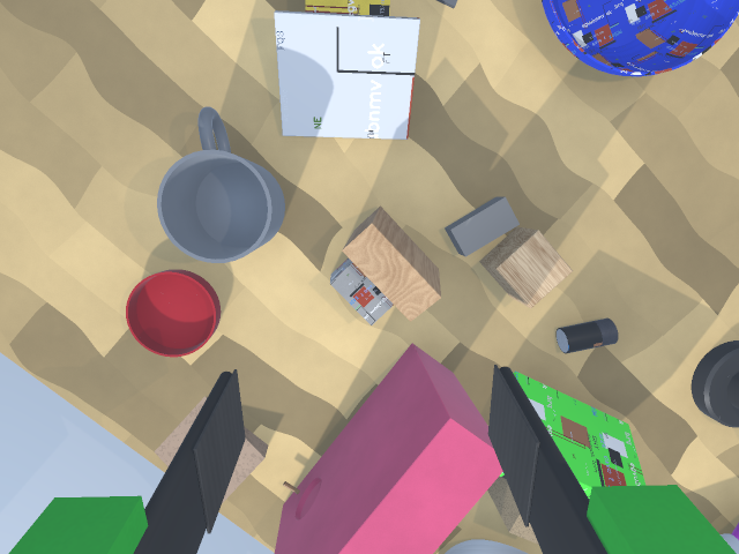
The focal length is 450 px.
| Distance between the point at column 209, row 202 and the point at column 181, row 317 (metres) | 0.113 |
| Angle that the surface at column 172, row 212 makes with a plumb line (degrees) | 0 |
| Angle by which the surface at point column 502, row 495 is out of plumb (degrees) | 0 |
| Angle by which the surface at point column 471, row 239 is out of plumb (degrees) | 90 |
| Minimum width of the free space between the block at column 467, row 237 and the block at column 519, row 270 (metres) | 0.008 |
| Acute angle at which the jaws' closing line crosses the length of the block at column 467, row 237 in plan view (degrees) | 30 |
